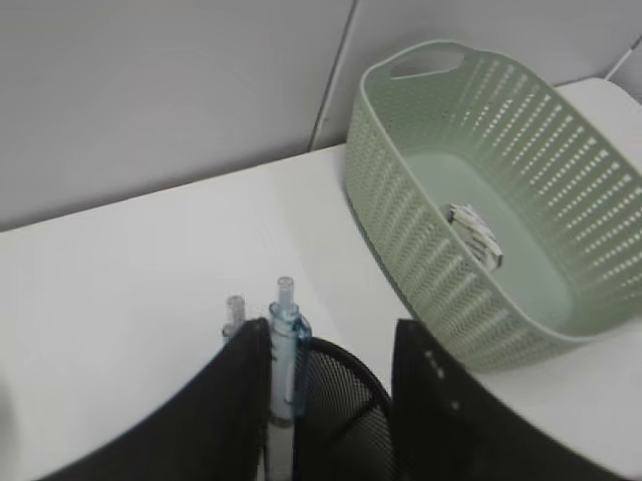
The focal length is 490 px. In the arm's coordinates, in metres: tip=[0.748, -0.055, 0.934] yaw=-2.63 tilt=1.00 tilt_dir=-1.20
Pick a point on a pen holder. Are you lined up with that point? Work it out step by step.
Pen holder: pixel (341, 422)
Where the gripper would land, going straight down: (253, 465)
Gap right in the image ≈ 0.023 m
Gap up in the image ≈ 0.003 m
Image right, in the arm's axes = (cos(yaw), sin(yaw)) = (cos(-2.63), sin(-2.63)) = (-0.872, -0.490)
Image up, in the arm's axes = (-sin(yaw), cos(yaw)) = (0.490, -0.872)
Move = gap right × image right + gap up × image up = 0.023 × (-0.872, -0.490) + 0.003 × (0.490, -0.872) = (-0.019, -0.014) m
Target = tip + move = (0.748, -0.055) + (-0.019, -0.014) = (0.729, -0.069) m
Distance to move = √((-0.019)² + (-0.014)²) = 0.024 m
Lined up (within 0.02 m)? 0.024 ≥ 0.02, so no
